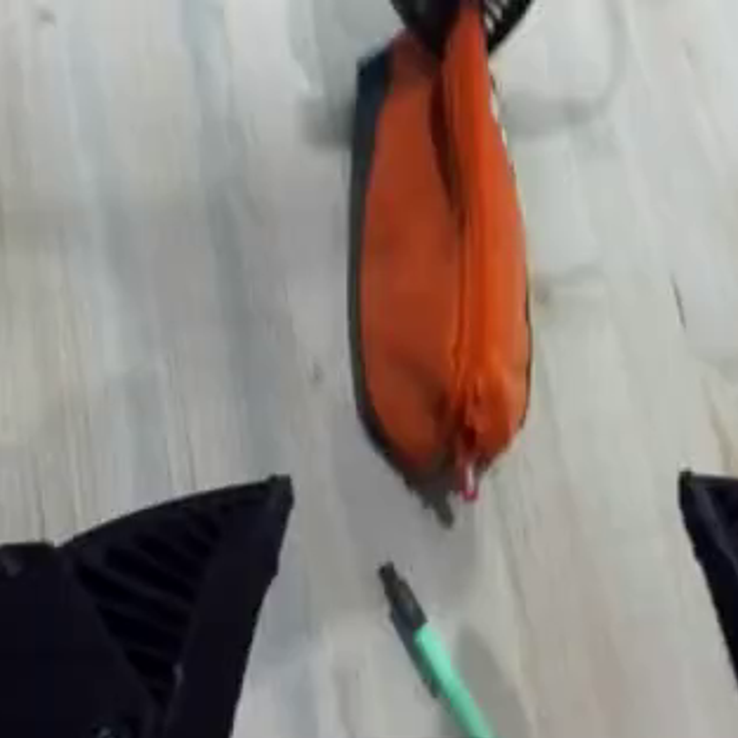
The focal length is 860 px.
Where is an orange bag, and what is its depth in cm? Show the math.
Pixel: (435, 215)
Opposite edges: (429, 52), (447, 483)
Apparent span = sqrt((447 - 429)**2 + (483 - 52)**2) = 431 px
True span ~ 20.5 cm
Depth = focal length * true span / apparent span = 860 * 20.5 / 431 = 40.9 cm
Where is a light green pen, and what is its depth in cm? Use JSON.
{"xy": [425, 647], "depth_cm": 39.3}
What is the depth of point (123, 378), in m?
0.389
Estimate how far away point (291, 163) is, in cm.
44.1
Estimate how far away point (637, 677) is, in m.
0.430
